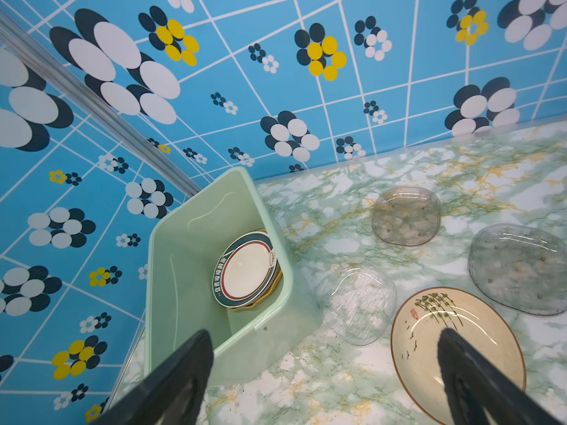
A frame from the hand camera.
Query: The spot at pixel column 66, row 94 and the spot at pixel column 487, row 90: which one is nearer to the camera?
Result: The spot at pixel column 487, row 90 sits closer.
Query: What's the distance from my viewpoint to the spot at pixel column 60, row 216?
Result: It's roughly 67.5 centimetres from the lens.
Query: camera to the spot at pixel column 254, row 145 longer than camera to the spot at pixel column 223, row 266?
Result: Yes
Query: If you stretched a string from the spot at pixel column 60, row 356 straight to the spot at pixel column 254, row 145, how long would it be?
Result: It's about 67.5 centimetres.
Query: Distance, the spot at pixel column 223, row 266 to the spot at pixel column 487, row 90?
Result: Looks like 74.9 centimetres.
